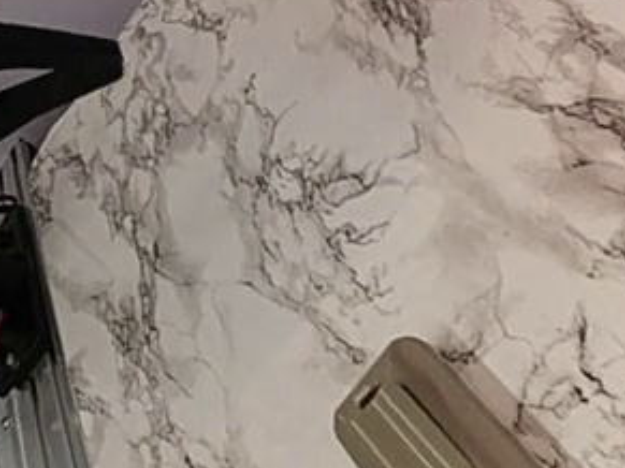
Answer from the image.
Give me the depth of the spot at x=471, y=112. 31.1 cm
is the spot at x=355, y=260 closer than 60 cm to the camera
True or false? True
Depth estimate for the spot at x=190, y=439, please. 35.6 cm
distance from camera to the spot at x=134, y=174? 51.0 cm
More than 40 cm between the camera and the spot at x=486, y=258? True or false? False
